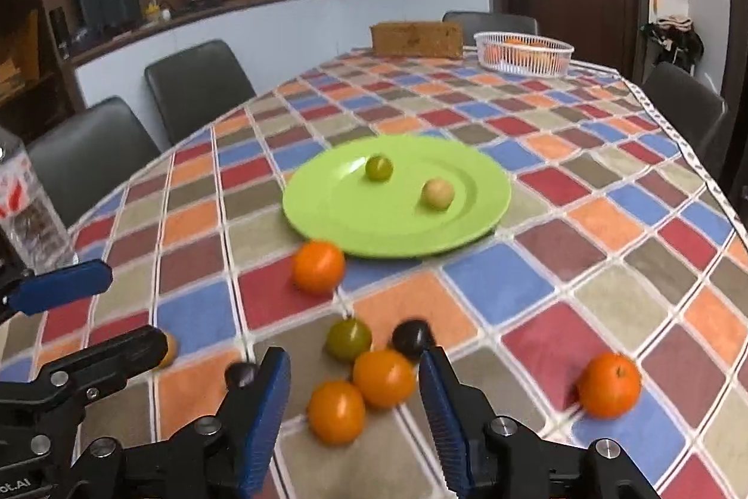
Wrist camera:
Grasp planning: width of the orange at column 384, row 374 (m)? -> Approx. 0.031 m.
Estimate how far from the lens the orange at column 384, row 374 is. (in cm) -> Approx. 19.1 cm.
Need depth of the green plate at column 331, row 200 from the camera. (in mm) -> Approx. 368 mm.
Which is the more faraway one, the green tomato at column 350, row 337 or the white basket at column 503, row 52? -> The white basket.
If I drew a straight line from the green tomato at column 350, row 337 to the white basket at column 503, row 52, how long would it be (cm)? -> Approx. 82.3 cm.
